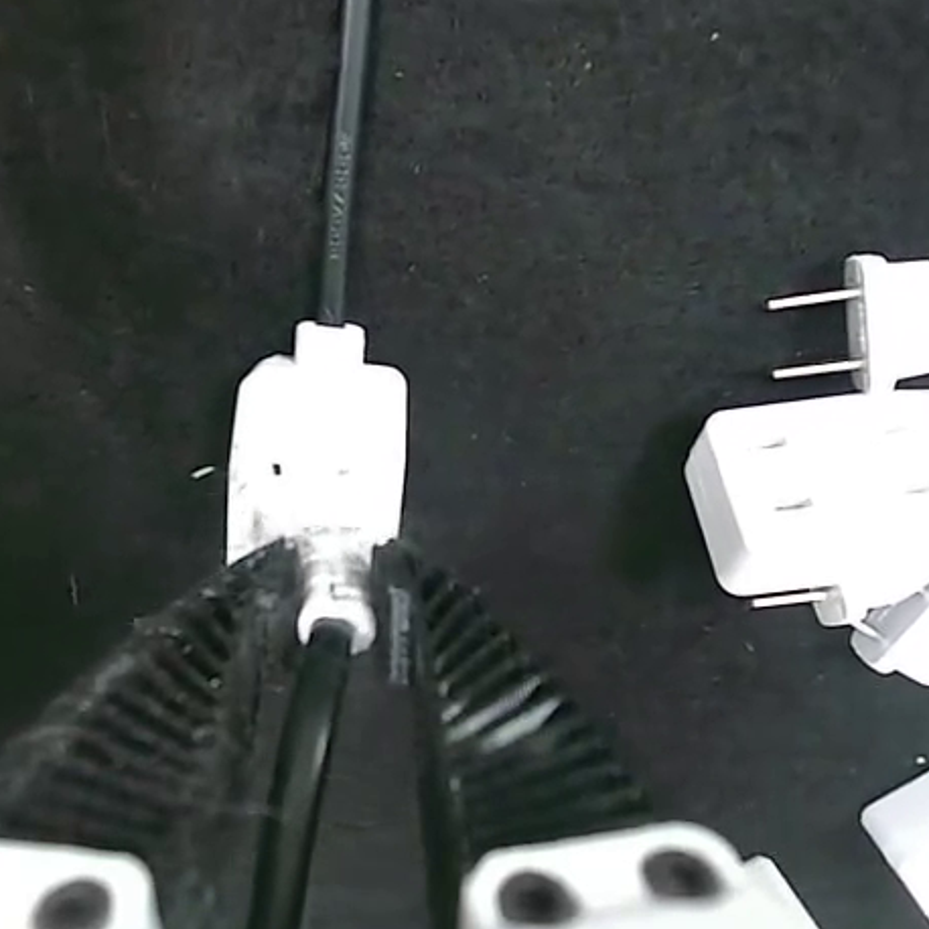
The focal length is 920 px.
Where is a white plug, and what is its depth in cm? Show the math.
Position in the image: (923, 315)
Opposite edges: (904, 262), (904, 378)
Size in pixels = 378 - 262 = 116 px
Actual size ≈ 2.0 cm
Distance from the camera = focal length · actual size / size in pixels = 920 · 2.0 / 116 = 15.9 cm
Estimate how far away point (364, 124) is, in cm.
15.1
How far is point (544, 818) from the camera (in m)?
0.08
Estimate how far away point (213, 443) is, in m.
0.17
